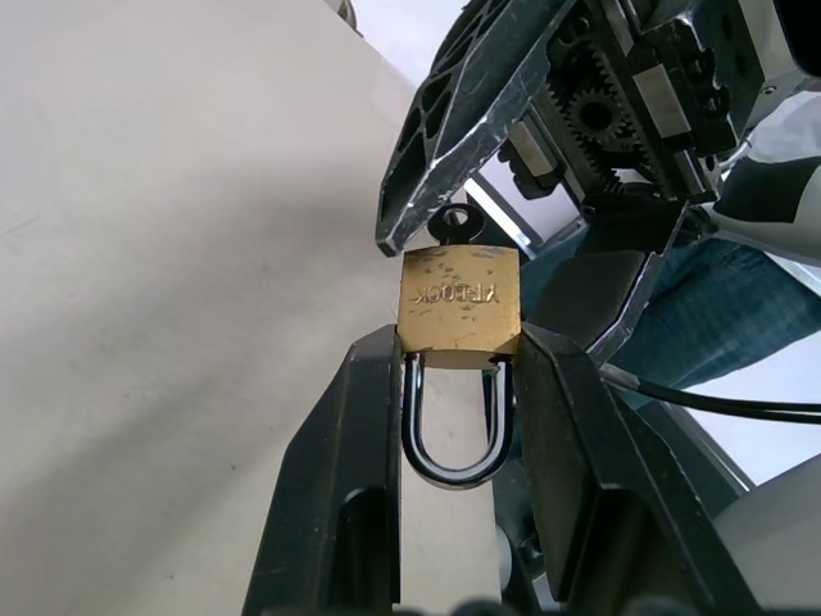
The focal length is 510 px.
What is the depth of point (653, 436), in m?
0.065
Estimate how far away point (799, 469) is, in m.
0.268
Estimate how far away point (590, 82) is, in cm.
12.6
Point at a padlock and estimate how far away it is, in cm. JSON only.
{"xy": [459, 321], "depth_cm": 9.6}
